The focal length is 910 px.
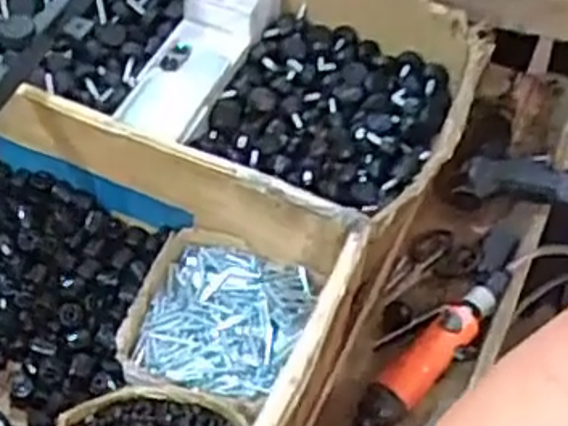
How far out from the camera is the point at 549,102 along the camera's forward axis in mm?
1171

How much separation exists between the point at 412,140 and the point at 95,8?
0.420m

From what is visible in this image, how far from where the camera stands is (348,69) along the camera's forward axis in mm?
1045

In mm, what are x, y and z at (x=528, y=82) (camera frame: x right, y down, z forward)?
(298, -161, 1190)

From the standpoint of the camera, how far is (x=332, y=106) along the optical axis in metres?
1.022

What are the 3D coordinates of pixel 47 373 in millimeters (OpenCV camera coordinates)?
(-210, 143, 792)

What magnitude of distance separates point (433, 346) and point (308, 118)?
28.6 cm

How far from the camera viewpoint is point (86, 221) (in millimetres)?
878

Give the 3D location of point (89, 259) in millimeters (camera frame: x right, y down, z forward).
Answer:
(-186, 45, 859)

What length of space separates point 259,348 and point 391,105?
1.192ft

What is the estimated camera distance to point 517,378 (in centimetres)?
45.2

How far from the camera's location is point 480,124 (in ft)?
3.601

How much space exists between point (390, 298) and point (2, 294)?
0.392 m

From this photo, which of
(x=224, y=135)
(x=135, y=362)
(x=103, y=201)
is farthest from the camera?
(x=224, y=135)

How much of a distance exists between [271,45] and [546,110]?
351mm

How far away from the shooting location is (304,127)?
3.303 ft

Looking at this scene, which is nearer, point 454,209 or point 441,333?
point 441,333

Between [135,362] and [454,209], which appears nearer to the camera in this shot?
[135,362]

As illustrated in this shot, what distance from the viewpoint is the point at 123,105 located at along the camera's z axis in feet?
3.271

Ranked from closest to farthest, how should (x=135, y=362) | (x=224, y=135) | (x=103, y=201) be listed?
(x=135, y=362) → (x=103, y=201) → (x=224, y=135)

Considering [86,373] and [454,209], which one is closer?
[86,373]

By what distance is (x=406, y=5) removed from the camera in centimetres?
104.9

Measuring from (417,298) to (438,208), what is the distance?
4.87 inches
